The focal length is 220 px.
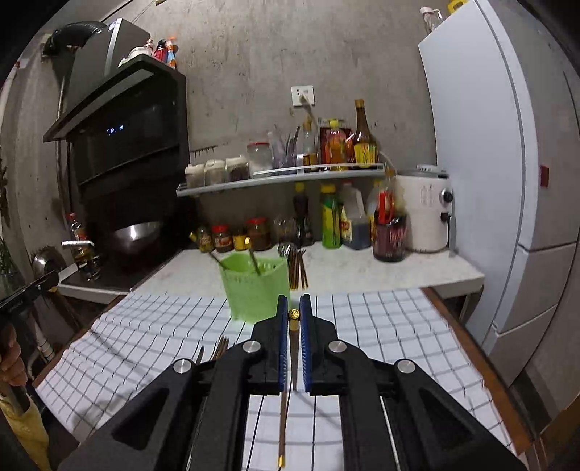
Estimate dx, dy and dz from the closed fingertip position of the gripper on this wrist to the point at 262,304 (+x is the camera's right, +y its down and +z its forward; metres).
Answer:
(-0.063, 0.079, 0.306)

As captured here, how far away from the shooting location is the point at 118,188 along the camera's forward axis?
0.884 meters

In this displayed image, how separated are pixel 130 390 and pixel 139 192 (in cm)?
94.1

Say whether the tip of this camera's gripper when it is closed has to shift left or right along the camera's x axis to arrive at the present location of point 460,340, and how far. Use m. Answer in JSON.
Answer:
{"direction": "right", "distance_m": 0.329}

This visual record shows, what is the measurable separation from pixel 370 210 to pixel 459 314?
0.515 meters

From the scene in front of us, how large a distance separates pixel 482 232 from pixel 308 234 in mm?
665

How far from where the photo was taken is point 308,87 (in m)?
0.733

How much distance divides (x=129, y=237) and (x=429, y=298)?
1250 millimetres

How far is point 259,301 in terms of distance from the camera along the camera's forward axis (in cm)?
43.4

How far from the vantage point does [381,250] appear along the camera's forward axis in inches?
27.23

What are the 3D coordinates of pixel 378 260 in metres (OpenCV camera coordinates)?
(0.290, 0.043, 0.715)

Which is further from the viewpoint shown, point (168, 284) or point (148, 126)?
point (148, 126)

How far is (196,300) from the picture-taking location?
1.878ft

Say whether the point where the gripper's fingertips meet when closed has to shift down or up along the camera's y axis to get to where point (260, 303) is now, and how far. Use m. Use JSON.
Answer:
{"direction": "down", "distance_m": 0.077}

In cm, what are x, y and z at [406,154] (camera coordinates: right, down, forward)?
(47.7, -39.1, 79.8)

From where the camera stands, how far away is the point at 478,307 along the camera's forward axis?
551 mm

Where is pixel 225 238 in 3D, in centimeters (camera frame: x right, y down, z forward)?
(-28.6, -3.7, 91.2)

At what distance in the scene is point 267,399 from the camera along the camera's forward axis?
282 mm

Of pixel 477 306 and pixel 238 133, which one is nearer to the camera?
pixel 477 306

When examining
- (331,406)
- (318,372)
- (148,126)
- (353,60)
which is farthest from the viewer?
(148,126)

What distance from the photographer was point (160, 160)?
82.8 cm

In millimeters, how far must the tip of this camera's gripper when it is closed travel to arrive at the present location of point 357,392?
77

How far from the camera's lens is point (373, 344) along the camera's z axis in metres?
0.368

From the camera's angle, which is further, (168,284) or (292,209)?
(292,209)

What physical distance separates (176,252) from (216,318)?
62.6 cm

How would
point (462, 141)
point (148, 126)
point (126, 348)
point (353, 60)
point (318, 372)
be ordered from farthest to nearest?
1. point (148, 126)
2. point (353, 60)
3. point (462, 141)
4. point (126, 348)
5. point (318, 372)

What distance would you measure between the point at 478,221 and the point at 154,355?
0.977 metres
